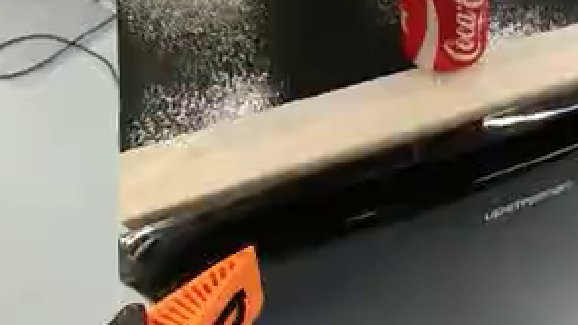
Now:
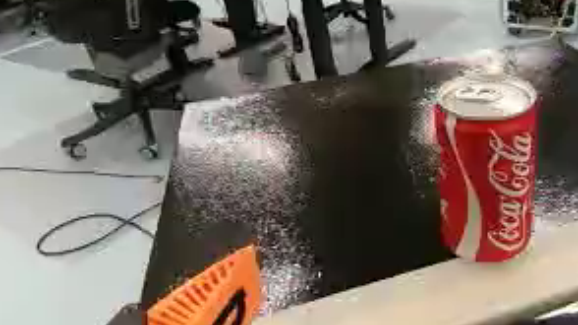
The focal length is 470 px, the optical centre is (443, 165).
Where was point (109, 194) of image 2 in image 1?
[44, 12]
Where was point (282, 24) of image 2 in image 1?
out of view
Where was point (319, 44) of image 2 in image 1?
out of view
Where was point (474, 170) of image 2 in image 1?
out of view
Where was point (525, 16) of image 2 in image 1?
out of view
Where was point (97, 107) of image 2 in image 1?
out of view
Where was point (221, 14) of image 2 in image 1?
out of view
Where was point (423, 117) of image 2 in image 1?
out of view
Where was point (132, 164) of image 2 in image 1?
out of view
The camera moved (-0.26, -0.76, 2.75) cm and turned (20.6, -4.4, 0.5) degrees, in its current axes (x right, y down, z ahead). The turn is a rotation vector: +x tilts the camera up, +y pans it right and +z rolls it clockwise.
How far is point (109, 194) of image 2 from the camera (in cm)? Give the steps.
In image 1: (44, 12)
Lens distortion: too large to triangulate
Depth ~ 174.0 cm
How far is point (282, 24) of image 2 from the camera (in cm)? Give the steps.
In image 1: out of view, so can't triangulate
Depth ~ 356.4 cm
